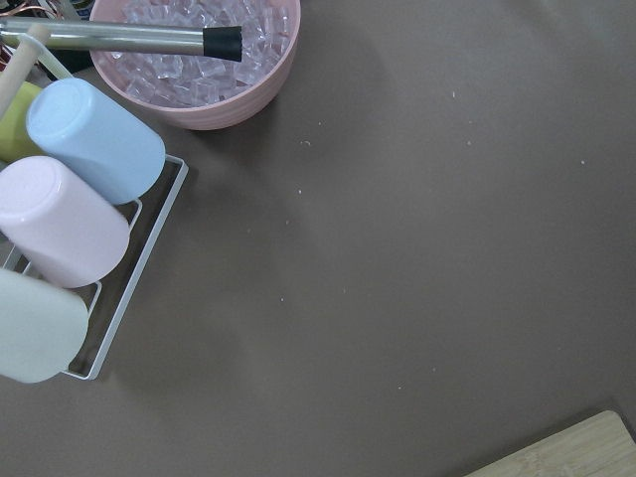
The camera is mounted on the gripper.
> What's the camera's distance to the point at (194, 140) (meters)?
About 0.490 meters.
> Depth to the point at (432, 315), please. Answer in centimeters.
About 42.7 centimeters.
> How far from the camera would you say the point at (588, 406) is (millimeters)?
About 398 millimeters.
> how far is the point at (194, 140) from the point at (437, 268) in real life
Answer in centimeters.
About 28.3 centimeters.
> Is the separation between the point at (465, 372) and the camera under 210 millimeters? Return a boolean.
False
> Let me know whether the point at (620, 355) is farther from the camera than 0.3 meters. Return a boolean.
True
